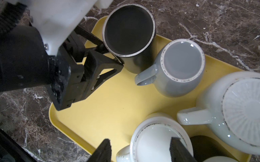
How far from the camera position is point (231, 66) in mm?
191

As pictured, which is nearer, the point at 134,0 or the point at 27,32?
the point at 27,32

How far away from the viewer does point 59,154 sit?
26.6 cm

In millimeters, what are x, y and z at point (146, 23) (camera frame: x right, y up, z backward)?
(25, 77, -156)

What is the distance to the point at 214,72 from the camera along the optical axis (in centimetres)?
20.7

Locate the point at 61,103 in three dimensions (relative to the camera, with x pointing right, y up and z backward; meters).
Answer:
(-0.073, -0.023, -0.130)

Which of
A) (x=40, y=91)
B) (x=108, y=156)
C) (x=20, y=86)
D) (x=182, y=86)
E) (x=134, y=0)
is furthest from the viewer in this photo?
(x=40, y=91)

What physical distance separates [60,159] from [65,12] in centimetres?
28.5

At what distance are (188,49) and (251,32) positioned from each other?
20.1 cm

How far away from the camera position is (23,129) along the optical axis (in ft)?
0.98

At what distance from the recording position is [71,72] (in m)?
0.11

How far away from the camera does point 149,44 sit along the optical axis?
151mm

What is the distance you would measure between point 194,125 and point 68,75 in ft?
0.71

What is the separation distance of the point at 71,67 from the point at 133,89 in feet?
0.50

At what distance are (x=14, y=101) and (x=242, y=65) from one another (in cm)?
53.5

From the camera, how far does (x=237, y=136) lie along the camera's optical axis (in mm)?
115

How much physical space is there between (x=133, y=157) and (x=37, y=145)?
258mm

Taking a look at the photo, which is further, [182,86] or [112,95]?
[112,95]

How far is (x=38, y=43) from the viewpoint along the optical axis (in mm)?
111

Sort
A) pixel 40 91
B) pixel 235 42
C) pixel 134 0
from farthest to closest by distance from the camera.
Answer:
pixel 40 91, pixel 134 0, pixel 235 42

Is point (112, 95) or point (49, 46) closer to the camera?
point (49, 46)

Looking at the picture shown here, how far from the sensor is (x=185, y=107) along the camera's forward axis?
0.21 metres

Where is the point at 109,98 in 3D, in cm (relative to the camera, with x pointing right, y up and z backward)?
(-4.2, -3.6, -25.4)
